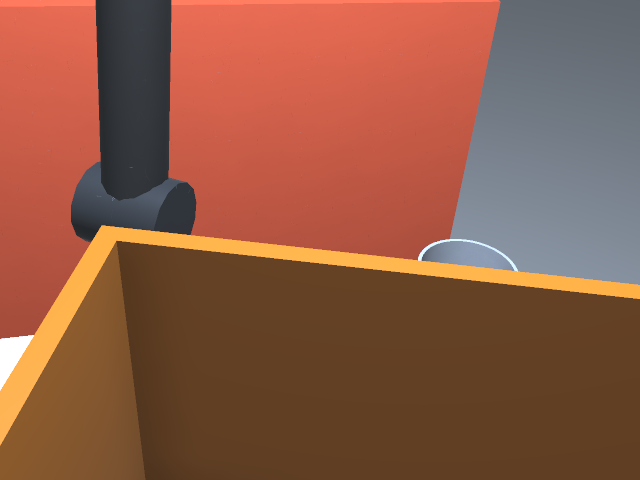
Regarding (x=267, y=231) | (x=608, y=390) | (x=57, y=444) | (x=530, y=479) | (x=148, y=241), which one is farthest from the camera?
(x=267, y=231)

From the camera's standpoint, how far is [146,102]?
1.522 ft

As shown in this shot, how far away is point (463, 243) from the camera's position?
63.6 cm

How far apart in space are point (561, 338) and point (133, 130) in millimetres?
296

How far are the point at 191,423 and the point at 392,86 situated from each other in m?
0.520

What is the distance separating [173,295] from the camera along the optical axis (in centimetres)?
39.9

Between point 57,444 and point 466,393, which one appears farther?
point 466,393

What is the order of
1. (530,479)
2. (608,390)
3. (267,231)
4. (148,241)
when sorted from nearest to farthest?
(148,241)
(608,390)
(530,479)
(267,231)

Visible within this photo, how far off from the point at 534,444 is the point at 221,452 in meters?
0.202

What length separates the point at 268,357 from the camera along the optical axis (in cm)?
42.0

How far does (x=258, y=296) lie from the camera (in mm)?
393

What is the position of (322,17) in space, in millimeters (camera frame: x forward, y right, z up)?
(778, 3, 243)

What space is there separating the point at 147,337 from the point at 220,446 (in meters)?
0.101

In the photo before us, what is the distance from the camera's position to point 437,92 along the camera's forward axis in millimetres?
869

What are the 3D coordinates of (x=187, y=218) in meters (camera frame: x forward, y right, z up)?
(0.532, -0.099, 0.016)

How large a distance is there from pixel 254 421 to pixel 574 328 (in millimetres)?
204

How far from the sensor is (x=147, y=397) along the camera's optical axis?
45.0 cm

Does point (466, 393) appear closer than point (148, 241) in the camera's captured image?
No

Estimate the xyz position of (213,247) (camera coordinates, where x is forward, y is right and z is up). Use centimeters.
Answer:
(38.1, -5.7, -0.4)

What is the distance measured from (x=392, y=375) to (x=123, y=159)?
0.750ft

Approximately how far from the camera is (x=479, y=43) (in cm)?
84.4

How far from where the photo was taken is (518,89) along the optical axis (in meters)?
3.130
